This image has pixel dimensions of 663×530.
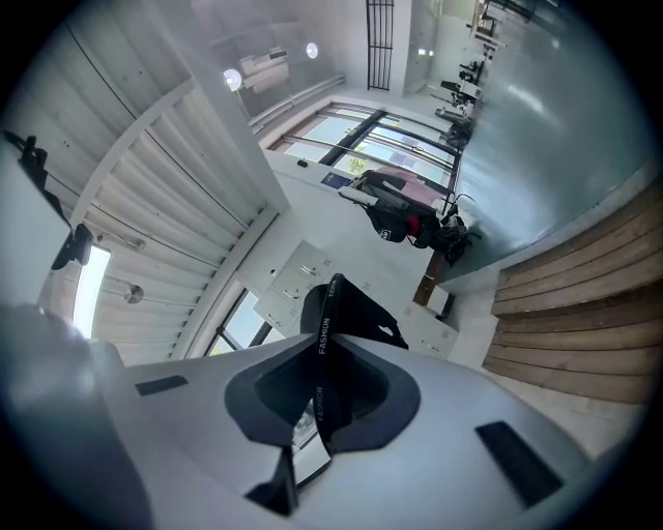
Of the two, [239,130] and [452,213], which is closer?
[239,130]

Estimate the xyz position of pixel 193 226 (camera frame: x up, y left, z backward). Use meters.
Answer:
(0.398, 1.591, -1.526)

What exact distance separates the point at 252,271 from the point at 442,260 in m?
2.684

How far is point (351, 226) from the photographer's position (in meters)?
2.232

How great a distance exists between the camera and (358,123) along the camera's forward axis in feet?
12.494

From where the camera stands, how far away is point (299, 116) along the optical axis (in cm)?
390.2

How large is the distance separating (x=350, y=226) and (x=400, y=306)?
1322 millimetres

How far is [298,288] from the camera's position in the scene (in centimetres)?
152.9

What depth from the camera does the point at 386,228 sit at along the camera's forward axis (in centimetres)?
146.5

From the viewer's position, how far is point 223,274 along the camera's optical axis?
2114 millimetres

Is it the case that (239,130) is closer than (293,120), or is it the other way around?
(239,130)

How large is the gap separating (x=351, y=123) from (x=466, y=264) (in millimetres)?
4953

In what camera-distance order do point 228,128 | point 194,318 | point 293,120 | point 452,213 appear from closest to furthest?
point 228,128, point 452,213, point 194,318, point 293,120

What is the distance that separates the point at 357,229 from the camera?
2205mm

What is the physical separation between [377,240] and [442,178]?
252.3cm

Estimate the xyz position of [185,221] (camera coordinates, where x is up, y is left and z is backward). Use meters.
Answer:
(0.440, 1.604, -1.414)

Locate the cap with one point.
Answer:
(347, 310)

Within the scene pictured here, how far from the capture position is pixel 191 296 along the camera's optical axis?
6.093 feet
